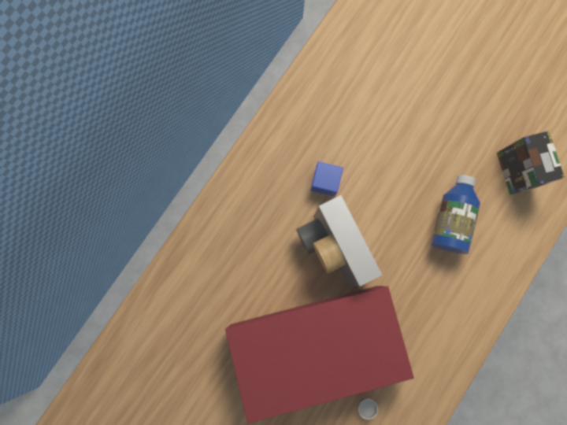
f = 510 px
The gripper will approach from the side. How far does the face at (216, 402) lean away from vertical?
90 degrees
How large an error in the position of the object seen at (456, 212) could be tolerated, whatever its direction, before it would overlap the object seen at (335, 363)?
4.3 inches
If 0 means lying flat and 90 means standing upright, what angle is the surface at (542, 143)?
0 degrees
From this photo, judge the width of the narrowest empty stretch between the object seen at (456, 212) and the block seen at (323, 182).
6.7 inches
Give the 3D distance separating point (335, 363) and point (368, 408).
5.3 inches
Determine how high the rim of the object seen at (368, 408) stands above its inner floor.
0.4 inches
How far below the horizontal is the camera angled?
82 degrees
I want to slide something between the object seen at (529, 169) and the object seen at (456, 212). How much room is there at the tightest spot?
2.5 inches
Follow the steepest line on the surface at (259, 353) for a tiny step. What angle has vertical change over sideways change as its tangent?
0 degrees
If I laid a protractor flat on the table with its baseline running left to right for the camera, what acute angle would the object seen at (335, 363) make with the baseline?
14 degrees
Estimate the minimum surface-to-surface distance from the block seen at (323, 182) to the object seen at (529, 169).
10.8 inches
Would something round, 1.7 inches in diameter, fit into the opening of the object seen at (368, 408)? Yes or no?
No
